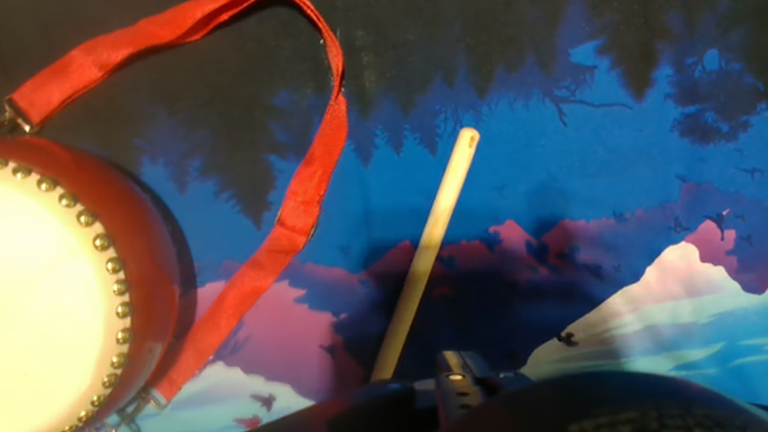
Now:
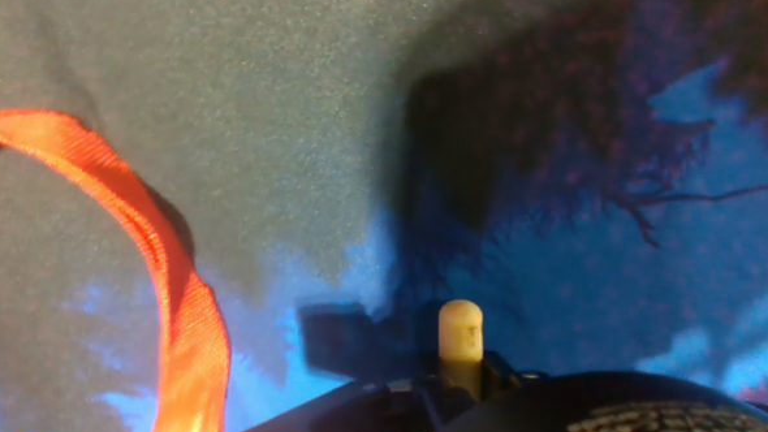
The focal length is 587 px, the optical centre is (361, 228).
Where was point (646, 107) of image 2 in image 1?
[567, 53]
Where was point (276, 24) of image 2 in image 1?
out of view
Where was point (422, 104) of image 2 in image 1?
[467, 30]
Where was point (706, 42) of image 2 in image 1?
[596, 28]
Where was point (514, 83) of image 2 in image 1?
[511, 30]
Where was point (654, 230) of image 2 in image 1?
[565, 117]
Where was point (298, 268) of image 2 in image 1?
[390, 102]
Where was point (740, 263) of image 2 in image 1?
[604, 143]
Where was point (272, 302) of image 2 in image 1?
[372, 118]
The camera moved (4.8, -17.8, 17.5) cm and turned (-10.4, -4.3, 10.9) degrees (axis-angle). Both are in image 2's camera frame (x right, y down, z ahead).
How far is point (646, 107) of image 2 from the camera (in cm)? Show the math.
In image 1: (567, 53)
Lens distortion: small
With the camera's turn undone = (567, 53) rotated by (10.4, 4.3, -10.9) degrees = (585, -124)
Disparity in y = -124 - 107 = -231 px
Pixels from centre = -124 - 228 = -352 px
Depth = (focal length · move down - pixels from centre · move ahead) / disparity = (587 · (-17.8) - (-352) · 17.5) / (-231) = (-10448.6 - (-6160)) / (-231) = -4288.6 / (-231) = 18.6 cm
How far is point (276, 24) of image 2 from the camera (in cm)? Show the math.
In image 1: out of view, so can't triangulate
Estimated depth ≈ 17.9 cm
